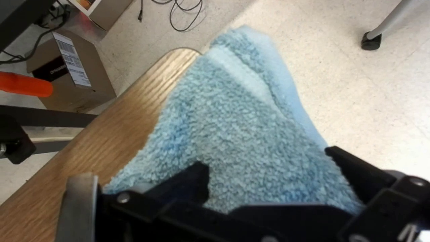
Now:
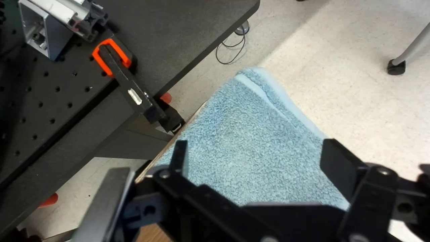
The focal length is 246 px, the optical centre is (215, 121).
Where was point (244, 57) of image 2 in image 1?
[202, 23]
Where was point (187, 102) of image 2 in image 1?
[136, 76]
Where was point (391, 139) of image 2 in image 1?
[357, 123]
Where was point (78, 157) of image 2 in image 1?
out of view
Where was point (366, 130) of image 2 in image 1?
[332, 112]
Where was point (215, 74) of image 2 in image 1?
[169, 43]
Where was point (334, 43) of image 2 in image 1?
[306, 10]
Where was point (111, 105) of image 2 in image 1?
out of view
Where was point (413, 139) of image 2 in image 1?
[380, 123]
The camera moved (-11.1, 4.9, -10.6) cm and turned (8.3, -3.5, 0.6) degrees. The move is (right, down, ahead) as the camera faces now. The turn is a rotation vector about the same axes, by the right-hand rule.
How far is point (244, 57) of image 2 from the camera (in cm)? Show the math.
Same point in image 1: (202, 23)
Lens distortion: small
Corrected for the turn = (202, 23) rotated by (-8.3, 3.5, -0.6) degrees = (217, 62)
Shift in x = 217 - 244 = -27 px
Pixels from centre = 217 - 215 = 2 px
Depth = (focal length · move right - pixels from centre · move ahead) / shift = (246 · (-11.1) - 2 · (-10.6)) / (-27) = (-2730.6 - (-21.2)) / (-27) = -2709.4 / (-27) = 100.3 cm
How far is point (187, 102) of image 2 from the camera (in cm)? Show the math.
Same point in image 1: (136, 76)
Lens distortion: small
Corrected for the turn = (136, 76) rotated by (-8.3, 3.5, -0.6) degrees = (153, 113)
Shift in x = 153 - 187 = -34 px
Pixels from centre = 153 - 215 = -62 px
Depth = (focal length · move right - pixels from centre · move ahead) / shift = (246 · (-11.1) - (-62) · (-10.6)) / (-34) = (-2730.6 - 657.2) / (-34) = -3387.8 / (-34) = 99.6 cm
